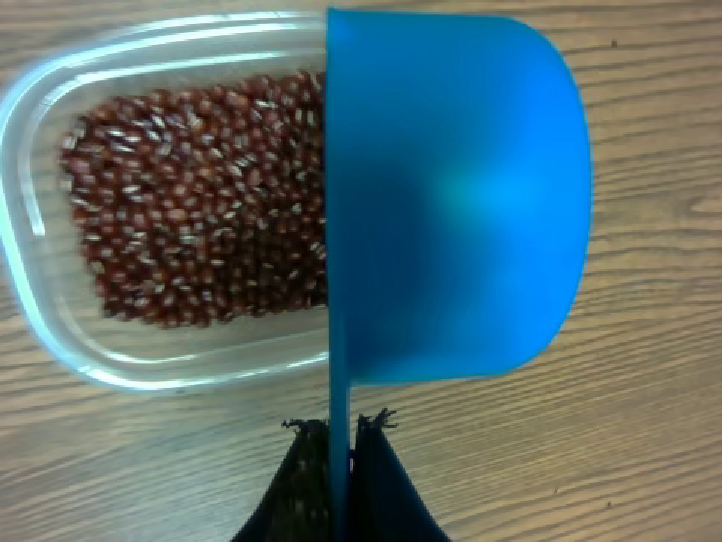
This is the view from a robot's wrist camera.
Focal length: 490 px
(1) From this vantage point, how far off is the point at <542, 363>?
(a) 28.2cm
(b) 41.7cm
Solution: (a)
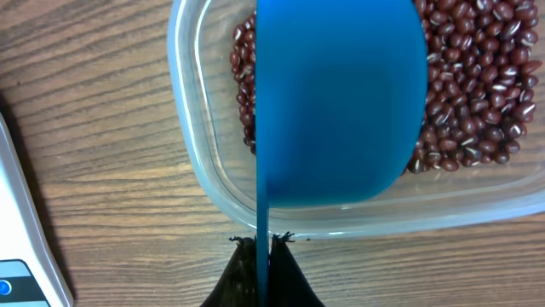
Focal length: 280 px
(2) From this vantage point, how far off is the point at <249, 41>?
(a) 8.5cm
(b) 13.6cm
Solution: (b)
